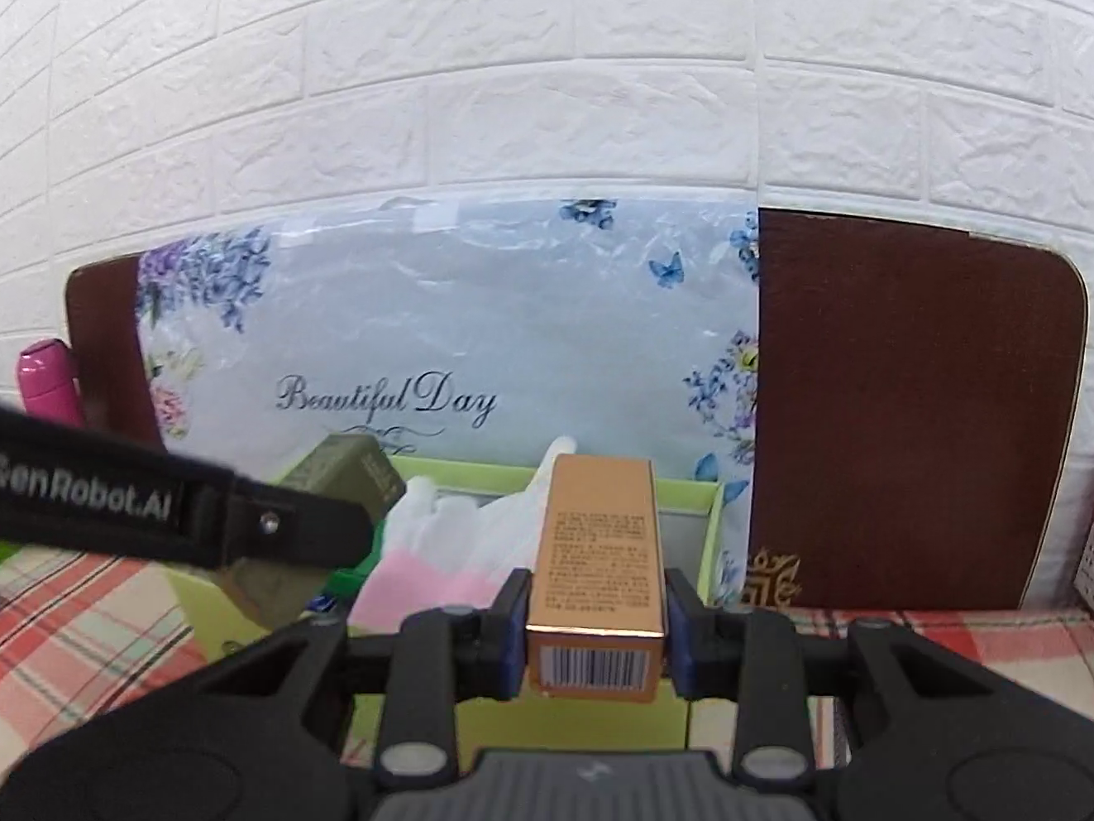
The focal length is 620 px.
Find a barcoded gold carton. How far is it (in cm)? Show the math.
Location: (598, 586)
Opposite edges: (534, 574), (662, 581)
Size in pixels = sqrt((662 - 534)**2 + (581 - 574)**2) = 128 px
True size ~ 2.8 cm
Depth = focal length * true size / size in pixels = 620 * 2.8 / 128 = 13.6 cm
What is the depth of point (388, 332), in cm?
36.8
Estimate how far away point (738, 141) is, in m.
0.313
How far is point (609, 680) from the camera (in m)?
0.121
